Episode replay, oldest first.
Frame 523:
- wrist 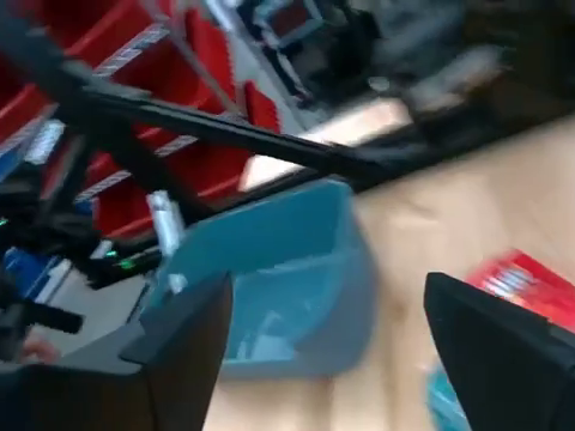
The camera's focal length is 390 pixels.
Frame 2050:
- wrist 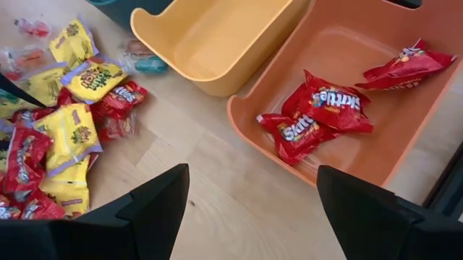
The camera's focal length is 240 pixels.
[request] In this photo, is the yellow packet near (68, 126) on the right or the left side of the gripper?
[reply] left
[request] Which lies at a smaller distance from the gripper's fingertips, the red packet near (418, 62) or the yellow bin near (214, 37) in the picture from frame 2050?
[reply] red packet
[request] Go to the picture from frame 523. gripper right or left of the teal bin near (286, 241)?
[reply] right
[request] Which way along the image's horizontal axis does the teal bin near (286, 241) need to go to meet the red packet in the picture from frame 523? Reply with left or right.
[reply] right
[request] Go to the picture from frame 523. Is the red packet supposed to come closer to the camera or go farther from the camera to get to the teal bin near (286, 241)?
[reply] farther
